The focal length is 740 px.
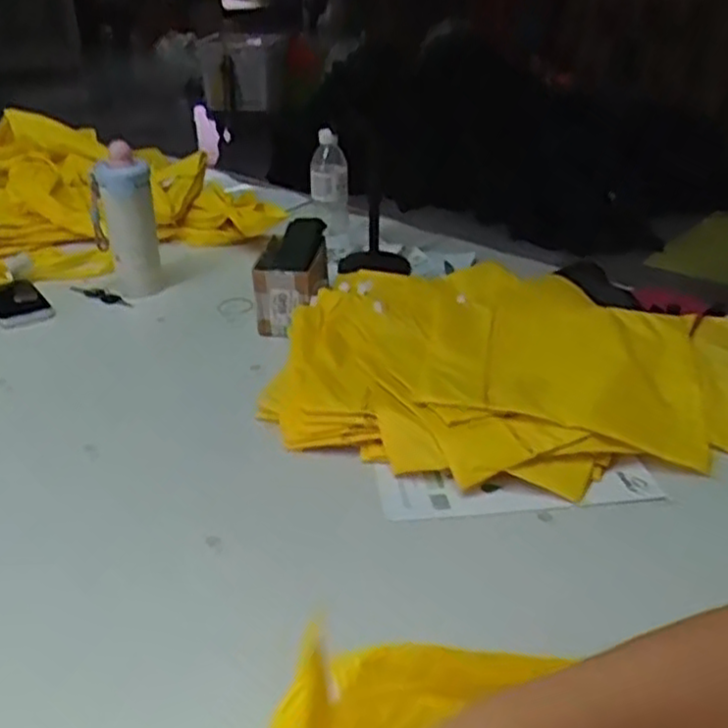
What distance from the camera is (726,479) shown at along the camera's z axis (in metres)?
0.794

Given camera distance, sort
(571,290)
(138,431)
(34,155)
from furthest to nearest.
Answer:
(34,155) > (571,290) > (138,431)

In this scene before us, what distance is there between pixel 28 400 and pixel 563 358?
68.2cm

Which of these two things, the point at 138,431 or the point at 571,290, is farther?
the point at 571,290

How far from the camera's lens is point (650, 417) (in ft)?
2.885

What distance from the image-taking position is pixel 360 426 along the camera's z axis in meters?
0.813

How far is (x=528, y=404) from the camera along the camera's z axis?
0.811 m

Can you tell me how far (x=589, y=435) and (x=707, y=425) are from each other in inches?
6.63

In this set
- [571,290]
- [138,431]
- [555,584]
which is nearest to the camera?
[555,584]

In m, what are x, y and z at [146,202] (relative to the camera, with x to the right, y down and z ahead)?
(-0.337, -0.250, 1.153)

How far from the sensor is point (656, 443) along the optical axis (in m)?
0.855

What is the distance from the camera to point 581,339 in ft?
3.096

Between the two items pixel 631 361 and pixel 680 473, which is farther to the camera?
pixel 631 361

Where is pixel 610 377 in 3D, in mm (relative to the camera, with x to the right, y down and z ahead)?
(303, 16, 913)

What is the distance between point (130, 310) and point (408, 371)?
1.577ft

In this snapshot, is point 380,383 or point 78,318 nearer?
point 380,383

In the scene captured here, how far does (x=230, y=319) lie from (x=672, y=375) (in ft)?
2.035

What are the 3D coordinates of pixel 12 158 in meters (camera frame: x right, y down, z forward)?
(-0.770, -0.450, 1.626)

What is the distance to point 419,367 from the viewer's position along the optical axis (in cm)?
92.0

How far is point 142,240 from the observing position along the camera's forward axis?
1.166m

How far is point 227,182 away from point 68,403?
948mm

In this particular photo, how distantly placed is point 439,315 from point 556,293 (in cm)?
16.7

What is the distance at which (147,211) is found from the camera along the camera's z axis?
1.155 metres
